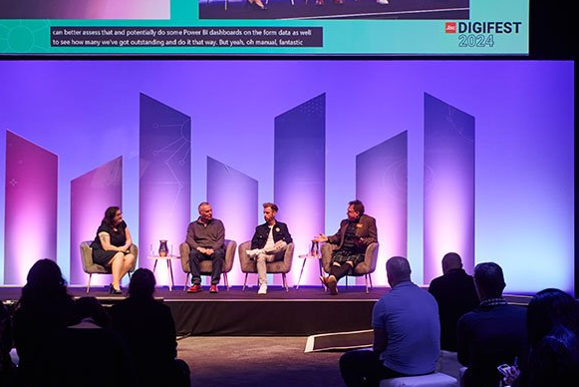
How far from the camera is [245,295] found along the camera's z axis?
8822 millimetres

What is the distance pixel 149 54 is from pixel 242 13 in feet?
3.01

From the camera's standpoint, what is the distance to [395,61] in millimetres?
9936

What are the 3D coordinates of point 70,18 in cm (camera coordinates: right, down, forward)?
(-197, -157, 916)

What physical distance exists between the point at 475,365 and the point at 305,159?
5.74 meters

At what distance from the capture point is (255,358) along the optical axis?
749cm

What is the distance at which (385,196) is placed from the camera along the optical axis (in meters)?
9.96

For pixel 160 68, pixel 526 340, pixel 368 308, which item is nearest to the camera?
pixel 526 340

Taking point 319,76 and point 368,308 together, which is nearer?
point 368,308

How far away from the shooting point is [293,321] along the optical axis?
27.9 feet

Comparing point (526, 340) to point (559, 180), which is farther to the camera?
point (559, 180)

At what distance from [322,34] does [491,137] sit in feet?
6.64

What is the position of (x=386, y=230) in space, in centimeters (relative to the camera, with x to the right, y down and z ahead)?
(94, 36, 994)

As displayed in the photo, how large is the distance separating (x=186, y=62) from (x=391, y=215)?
2486mm

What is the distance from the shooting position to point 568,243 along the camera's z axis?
9.98 meters

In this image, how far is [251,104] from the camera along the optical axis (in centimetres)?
998

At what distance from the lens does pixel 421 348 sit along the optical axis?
5251mm

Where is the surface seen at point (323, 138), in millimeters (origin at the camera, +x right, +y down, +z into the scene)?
(330, -539, 9973)

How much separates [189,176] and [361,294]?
7.20 feet

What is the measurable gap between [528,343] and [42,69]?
7585mm

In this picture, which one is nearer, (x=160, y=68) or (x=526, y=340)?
(x=526, y=340)

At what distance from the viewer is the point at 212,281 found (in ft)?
30.0

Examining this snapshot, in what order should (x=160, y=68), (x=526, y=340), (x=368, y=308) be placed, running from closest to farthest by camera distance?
(x=526, y=340), (x=368, y=308), (x=160, y=68)
